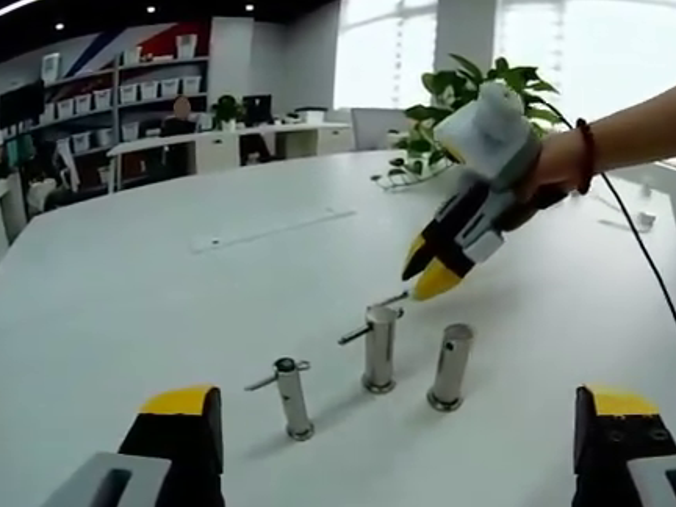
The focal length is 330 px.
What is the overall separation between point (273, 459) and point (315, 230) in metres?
0.384

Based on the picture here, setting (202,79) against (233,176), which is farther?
(202,79)

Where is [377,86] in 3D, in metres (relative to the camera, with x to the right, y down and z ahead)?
(0.421, -1.985, 3.584)

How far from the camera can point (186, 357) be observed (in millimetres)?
260

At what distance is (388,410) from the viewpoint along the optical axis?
21.2 centimetres

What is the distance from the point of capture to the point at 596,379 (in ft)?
0.670

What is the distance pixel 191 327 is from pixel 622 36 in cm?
274.9

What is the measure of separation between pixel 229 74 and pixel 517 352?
18.766 feet

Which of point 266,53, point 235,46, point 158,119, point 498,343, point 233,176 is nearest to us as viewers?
point 498,343

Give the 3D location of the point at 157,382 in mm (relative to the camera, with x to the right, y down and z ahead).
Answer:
(-152, 104, 229)

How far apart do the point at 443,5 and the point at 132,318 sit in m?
3.419

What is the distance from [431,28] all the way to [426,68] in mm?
446

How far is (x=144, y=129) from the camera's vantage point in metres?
4.164

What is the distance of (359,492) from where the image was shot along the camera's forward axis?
0.509 feet

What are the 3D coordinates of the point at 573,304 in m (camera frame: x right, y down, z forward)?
(0.269, 0.062, 0.310)

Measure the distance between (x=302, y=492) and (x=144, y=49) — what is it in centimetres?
588.8

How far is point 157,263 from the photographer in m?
0.418

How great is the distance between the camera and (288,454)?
18.0cm

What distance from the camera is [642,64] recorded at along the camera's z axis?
1217 millimetres

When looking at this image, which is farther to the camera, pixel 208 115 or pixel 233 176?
pixel 208 115

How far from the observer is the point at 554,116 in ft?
2.057

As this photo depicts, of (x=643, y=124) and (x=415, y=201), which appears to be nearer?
(x=643, y=124)

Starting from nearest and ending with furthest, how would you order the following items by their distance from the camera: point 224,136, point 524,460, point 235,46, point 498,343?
point 524,460
point 498,343
point 224,136
point 235,46
